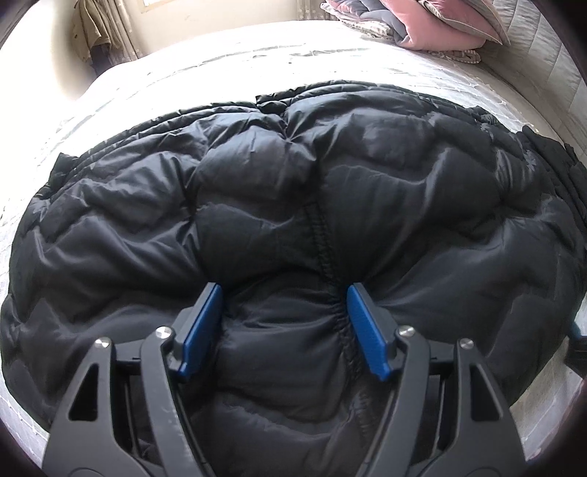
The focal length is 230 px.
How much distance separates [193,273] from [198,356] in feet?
0.159

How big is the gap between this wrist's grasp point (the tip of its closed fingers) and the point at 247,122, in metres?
0.109

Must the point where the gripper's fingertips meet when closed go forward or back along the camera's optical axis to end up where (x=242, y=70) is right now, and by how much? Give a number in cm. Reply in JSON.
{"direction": "forward", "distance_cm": 22.0}

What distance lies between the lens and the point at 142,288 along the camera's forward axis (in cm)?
10.4

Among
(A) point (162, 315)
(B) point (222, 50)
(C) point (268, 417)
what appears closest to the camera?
(C) point (268, 417)

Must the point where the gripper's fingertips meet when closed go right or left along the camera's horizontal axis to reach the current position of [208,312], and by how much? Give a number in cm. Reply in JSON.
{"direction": "left", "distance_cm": 3.3}

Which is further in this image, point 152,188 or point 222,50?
point 222,50

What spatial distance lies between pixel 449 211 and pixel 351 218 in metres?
0.058

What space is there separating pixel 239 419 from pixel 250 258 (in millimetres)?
82

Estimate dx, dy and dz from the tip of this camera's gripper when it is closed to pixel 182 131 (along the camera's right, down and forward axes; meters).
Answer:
(-0.071, -0.107, 0.007)

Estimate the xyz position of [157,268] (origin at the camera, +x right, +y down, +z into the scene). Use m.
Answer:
(-0.067, 0.019, 0.106)

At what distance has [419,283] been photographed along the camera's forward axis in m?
0.101

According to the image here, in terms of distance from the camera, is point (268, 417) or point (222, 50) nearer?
point (268, 417)

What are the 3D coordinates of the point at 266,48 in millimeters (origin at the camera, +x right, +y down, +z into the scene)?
(-47, -498, 457)

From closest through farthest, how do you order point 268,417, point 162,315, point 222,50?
point 268,417
point 162,315
point 222,50

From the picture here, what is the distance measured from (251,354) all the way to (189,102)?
0.351 m

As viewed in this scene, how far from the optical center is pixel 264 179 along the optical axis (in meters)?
0.109

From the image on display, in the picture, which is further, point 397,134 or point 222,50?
point 222,50

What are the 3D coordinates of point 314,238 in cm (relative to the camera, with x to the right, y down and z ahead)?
(1.5, 0.2, 10.8)

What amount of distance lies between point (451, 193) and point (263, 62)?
45.5 centimetres

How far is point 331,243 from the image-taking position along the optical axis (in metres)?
0.107

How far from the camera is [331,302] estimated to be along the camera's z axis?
10.6 cm

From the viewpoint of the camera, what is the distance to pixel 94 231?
0.321 ft

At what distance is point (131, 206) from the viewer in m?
0.112

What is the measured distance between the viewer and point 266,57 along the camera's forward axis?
40.0 centimetres

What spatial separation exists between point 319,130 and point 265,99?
6.9cm

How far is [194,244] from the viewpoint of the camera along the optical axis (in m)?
0.112
